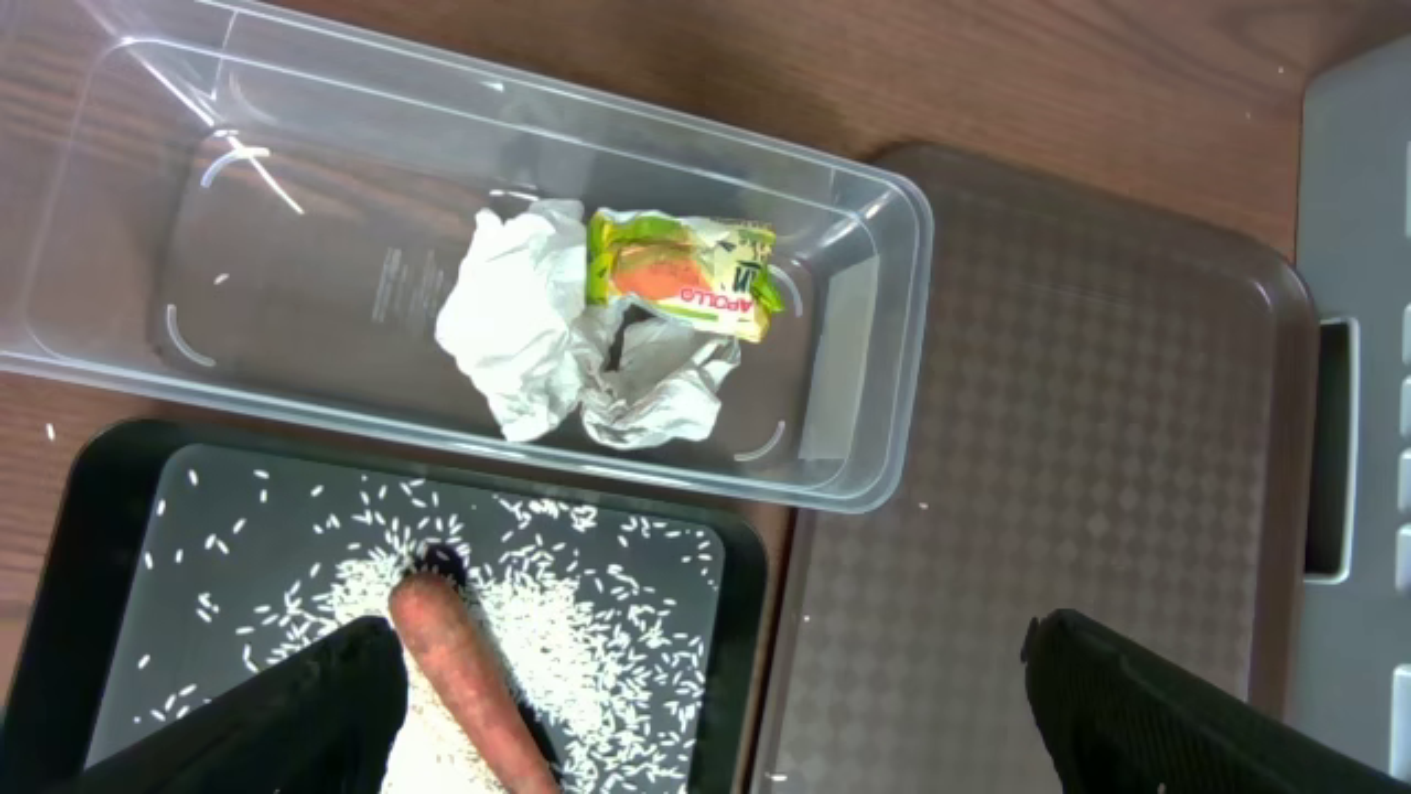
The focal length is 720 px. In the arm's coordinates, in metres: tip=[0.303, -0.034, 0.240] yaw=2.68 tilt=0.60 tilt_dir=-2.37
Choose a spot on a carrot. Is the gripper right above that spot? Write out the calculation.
Carrot: pixel (437, 631)
Where the gripper would land: (587, 525)
Gap right in the image ≈ -0.061 m
Gap up in the image ≈ -0.041 m
Image right, in the arm's axes = (cos(yaw), sin(yaw)) = (cos(2.68), sin(2.68)) = (-0.895, 0.445)
Image up, in the arm's axes = (-sin(yaw), cos(yaw)) = (-0.445, -0.895)
Move = gap right × image right + gap up × image up = -0.061 × (-0.895, 0.445) + (-0.041) × (-0.445, -0.895) = (0.073, 0.010) m
New position = tip + move = (0.303, -0.034) + (0.073, 0.010) = (0.376, -0.024) m
Length of the move = √(0.073² + 0.010²) = 0.074 m
Lined up (within 0.02 m)? 0.074 ≥ 0.02, so no
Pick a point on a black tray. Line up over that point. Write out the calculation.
Black tray: pixel (115, 477)
Where the gripper would land: (587, 525)
Gap right in the image ≈ -0.190 m
Gap up in the image ≈ 0.019 m
Image right, in the arm's axes = (cos(yaw), sin(yaw)) = (cos(2.68), sin(2.68)) = (-0.895, 0.445)
Image up, in the arm's axes = (-sin(yaw), cos(yaw)) = (-0.445, -0.895)
Move = gap right × image right + gap up × image up = -0.190 × (-0.895, 0.445) + 0.019 × (-0.445, -0.895) = (0.162, -0.102) m
New position = tip + move = (0.303, -0.034) + (0.162, -0.102) = (0.465, -0.136) m
Length of the move = √(0.162² + (-0.102)²) = 0.191 m
Lined up before moving (within 0.02 m)? 0.191 ≥ 0.02, so no
